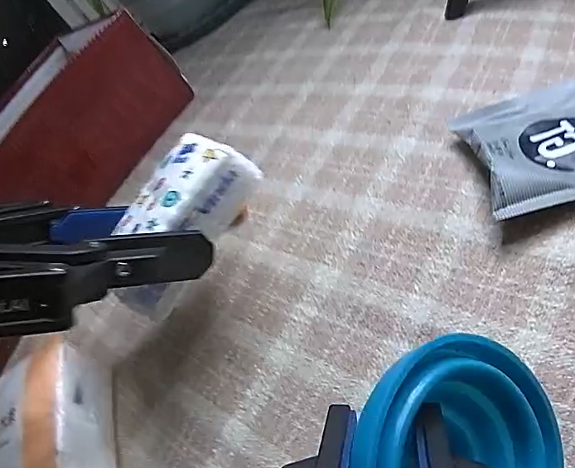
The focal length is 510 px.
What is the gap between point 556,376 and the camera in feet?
0.49

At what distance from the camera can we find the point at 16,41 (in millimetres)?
738

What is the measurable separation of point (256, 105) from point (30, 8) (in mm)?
643

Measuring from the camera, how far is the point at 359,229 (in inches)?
9.30

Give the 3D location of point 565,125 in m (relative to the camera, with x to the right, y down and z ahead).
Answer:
(0.121, -0.051, 0.201)

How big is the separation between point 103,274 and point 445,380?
119mm

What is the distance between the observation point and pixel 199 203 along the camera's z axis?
0.20 m

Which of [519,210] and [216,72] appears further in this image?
[216,72]

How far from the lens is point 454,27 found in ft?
0.98

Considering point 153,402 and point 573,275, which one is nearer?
point 573,275

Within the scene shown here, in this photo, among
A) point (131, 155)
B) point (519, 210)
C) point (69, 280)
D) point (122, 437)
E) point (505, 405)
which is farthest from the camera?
point (131, 155)

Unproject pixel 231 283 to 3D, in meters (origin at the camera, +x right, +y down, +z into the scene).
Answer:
(-0.029, 0.025, 0.263)

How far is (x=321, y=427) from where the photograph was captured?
0.19m

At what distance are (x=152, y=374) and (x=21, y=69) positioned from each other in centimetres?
72.7

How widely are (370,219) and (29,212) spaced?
0.16m

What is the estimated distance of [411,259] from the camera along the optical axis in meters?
0.21

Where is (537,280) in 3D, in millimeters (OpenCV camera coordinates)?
(92, 16, 173)

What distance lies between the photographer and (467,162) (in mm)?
226

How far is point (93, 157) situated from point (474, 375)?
0.35 m

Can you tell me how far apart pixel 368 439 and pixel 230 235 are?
0.652 feet

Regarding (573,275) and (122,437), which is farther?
(122,437)

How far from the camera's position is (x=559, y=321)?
160mm

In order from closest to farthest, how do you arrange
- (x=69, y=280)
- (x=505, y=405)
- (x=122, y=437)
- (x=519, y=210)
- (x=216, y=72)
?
(x=505, y=405) < (x=69, y=280) < (x=519, y=210) < (x=122, y=437) < (x=216, y=72)
